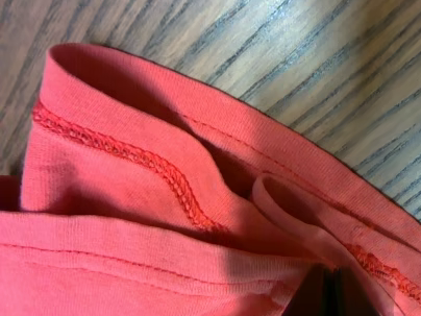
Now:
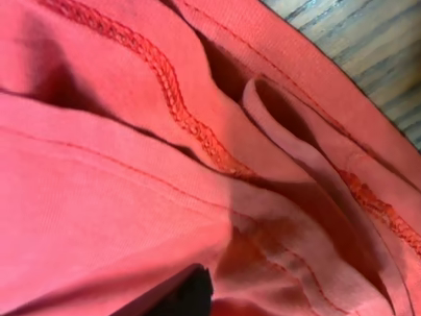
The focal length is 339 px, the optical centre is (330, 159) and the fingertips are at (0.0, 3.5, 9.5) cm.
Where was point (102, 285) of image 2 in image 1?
out of view
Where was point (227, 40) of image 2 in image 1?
[233, 145]
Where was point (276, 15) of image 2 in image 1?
[275, 120]
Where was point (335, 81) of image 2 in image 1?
[332, 169]
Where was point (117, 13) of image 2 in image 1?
[130, 137]
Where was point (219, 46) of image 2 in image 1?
[225, 151]
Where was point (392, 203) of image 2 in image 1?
[397, 267]
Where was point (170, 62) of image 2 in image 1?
[180, 170]
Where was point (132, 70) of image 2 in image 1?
[145, 182]
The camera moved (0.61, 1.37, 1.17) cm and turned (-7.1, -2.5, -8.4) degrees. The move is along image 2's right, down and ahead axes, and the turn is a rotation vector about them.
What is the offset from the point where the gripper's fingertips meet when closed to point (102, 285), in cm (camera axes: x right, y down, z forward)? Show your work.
Match in image 1: out of view, so can't triangulate
Depth by eye ≈ 14.7 cm
Right of the camera = (x − centre x) × depth / focal length = (102 − 330) × 14.7 / 339 = -9.9 cm
Down from the camera = (y − centre y) × depth / focal length = (285 − 159) × 14.7 / 339 = 5.5 cm
From the fingertips = (right, down, depth) − fingertips = (-9.9, 5.5, 14.7) − (0.0, 3.5, 9.5) = (-9.9, 2.0, 5.2) cm
Between the fingers? no
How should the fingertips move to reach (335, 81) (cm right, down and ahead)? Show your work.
Match in image 1: (332, 169)
Lens distortion: small
Corrected for the turn = (332, 169) rotated by (7.1, 2.5, 8.4) degrees = (348, 128)
Disparity in y = 128 − 81 = 47 px
Pixels from centre = 128 − 159 = -31 px
Depth = (focal length × move down − pixels from centre × move ahead) / disparity = (339 × 1.37 − (-31) × 1.17) / 47 = (464.43 − (-36.27)) / 47 = 500.7 / 47 = 10.7 cm
Right of the camera = (x − centre x) × depth / focal length = (335 − 330) × 10.7 / 339 = 0.2 cm
Down from the camera = (y − centre y) × depth / focal length = (81 − 159) × 10.7 / 339 = -2.5 cm
From the fingertips = (right, down, depth) − fingertips = (0.2, -2.5, 10.7) − (0.0, 3.5, 9.5) = (0.2, -6.0, 1.2) cm
Between the fingers? no
